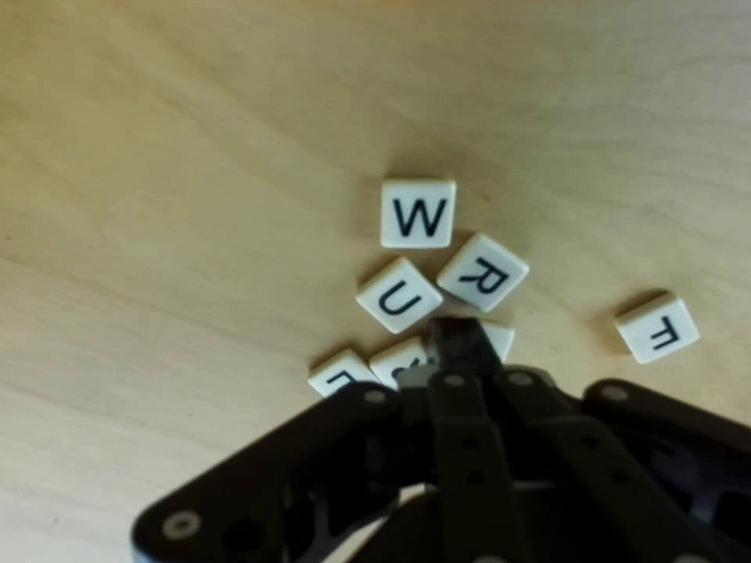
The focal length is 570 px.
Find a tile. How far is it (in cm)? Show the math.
Position in the image: (418, 200)
Opposite edges: (381, 213), (453, 214)
Apparent span = √((453 − 381)² + (214 − 213)²) = 72 px
Physical span ≈ 1.8 cm
Depth = focal length × physical span / apparent span = 570 × 1.8 / 72 = 14.2 cm
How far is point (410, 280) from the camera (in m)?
0.159
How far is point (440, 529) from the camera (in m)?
0.081
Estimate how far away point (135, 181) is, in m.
0.148
